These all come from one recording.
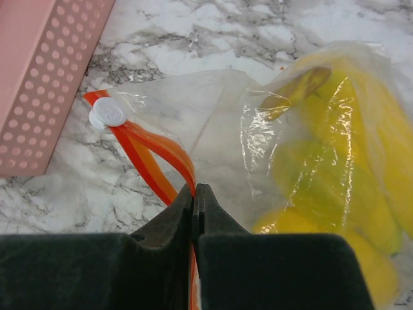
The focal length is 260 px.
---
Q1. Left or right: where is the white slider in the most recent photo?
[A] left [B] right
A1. A

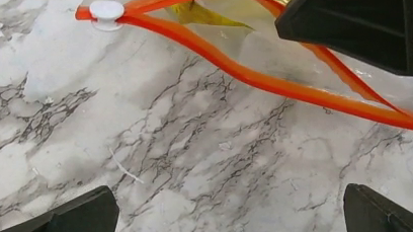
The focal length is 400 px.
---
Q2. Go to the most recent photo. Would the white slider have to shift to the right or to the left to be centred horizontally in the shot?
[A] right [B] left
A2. A

